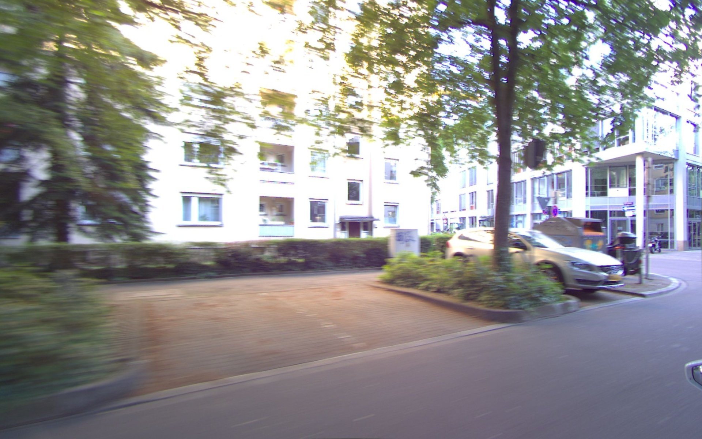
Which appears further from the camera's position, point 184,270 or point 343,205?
point 343,205

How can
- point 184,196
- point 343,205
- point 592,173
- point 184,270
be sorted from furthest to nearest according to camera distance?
point 592,173, point 343,205, point 184,196, point 184,270

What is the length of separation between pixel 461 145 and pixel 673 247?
23.9m

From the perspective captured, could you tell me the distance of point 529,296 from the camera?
6.53m

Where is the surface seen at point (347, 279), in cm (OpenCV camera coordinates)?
(-18, 147, 968)

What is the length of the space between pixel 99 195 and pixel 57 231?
2552 mm

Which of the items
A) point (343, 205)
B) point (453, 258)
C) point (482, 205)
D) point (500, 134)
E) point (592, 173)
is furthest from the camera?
point (482, 205)

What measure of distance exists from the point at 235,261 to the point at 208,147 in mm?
3894

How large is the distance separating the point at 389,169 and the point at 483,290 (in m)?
20.2

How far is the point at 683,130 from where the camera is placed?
27.9 meters

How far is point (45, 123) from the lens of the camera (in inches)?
350

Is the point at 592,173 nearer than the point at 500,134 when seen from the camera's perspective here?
No

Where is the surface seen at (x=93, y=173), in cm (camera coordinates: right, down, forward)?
(-767, -138, 1063)

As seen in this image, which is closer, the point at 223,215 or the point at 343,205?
the point at 223,215

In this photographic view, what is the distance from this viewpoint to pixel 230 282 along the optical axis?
889cm

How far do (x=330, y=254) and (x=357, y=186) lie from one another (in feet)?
40.7

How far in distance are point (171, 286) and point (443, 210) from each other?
52.3m

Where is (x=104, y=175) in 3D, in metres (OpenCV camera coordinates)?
(-7.40, -1.32, 10.66)

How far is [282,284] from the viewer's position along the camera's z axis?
8.89 meters

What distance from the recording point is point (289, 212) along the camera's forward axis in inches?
831

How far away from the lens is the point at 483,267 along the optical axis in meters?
7.30

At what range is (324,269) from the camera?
1166 centimetres

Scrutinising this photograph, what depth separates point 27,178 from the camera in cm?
1170
